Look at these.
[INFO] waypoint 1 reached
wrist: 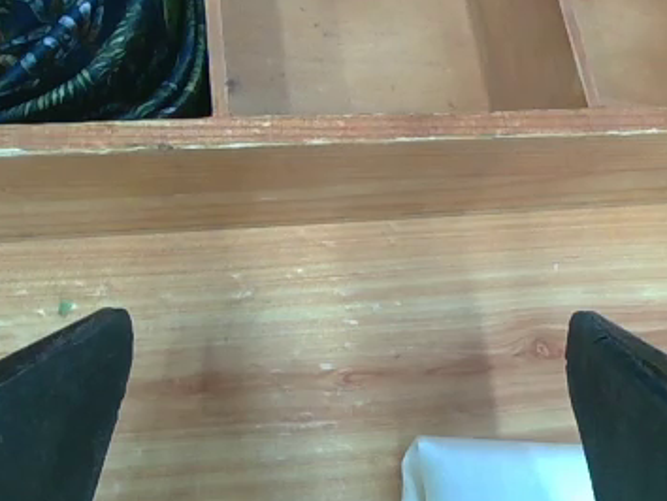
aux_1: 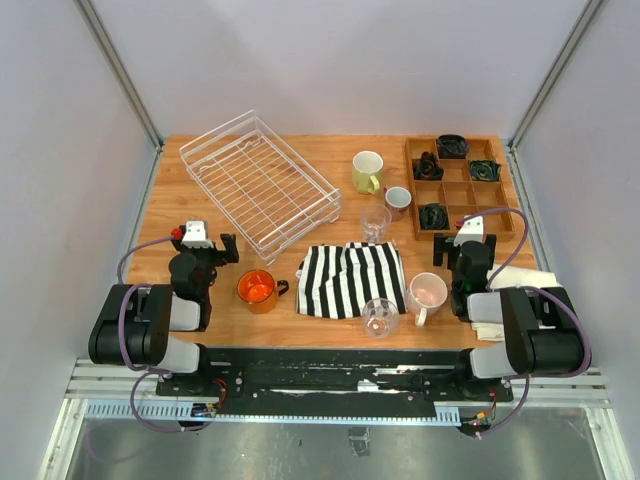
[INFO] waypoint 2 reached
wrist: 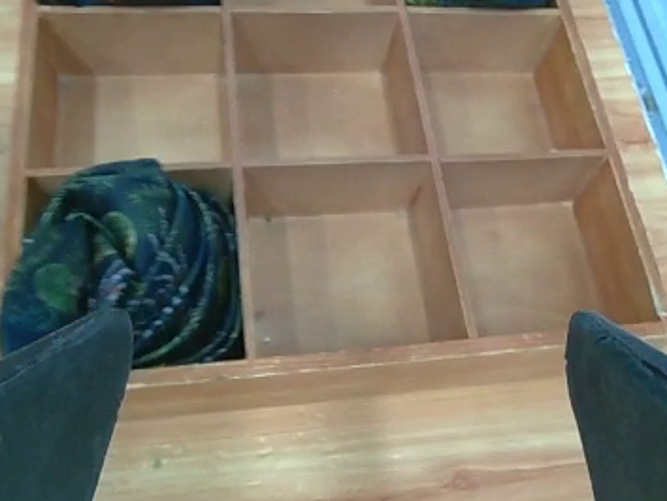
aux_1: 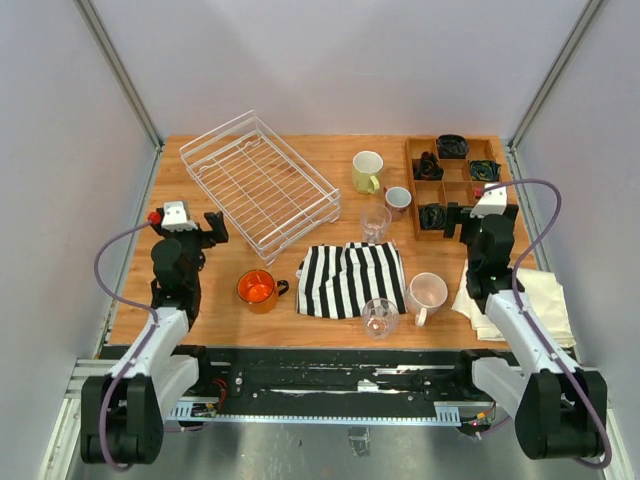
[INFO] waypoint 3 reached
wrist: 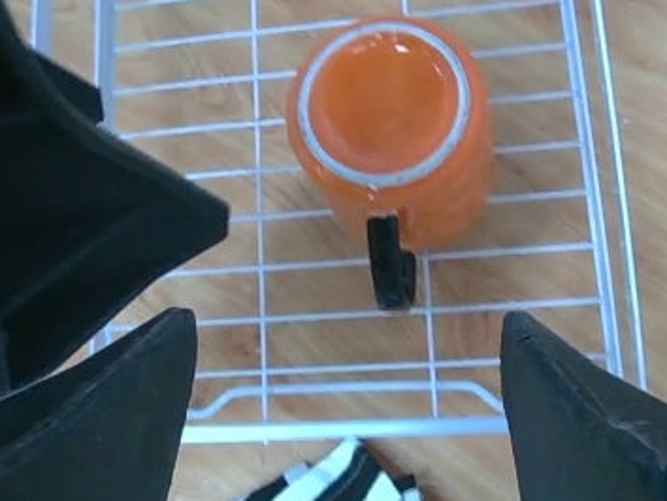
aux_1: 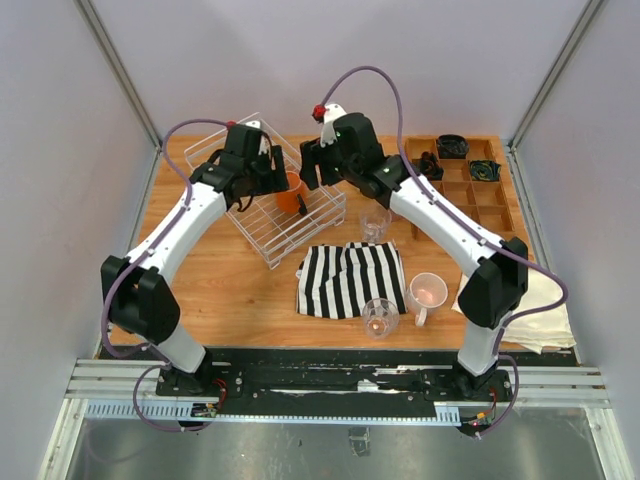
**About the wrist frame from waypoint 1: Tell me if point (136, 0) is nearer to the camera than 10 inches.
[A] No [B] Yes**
B

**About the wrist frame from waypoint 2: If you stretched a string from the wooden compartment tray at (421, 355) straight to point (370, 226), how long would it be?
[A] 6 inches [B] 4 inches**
B

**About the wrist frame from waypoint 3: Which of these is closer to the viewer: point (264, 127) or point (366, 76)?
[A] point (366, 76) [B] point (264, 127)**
A

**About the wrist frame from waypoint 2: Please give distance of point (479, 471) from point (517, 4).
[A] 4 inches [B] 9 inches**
B

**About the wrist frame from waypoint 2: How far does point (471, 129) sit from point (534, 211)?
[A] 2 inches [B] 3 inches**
A

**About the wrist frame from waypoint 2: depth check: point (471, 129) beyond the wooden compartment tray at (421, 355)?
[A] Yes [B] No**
A

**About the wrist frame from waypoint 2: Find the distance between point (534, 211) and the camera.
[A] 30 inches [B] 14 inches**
B

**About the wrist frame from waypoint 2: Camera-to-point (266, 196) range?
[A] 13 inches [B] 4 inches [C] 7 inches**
A

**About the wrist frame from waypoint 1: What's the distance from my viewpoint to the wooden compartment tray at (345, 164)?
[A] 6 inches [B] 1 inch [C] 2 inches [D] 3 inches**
A

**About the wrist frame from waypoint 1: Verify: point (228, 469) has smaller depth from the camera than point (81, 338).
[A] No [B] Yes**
A

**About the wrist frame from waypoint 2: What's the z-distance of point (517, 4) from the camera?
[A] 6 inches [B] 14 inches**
B

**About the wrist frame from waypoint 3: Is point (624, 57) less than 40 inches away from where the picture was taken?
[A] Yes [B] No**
A

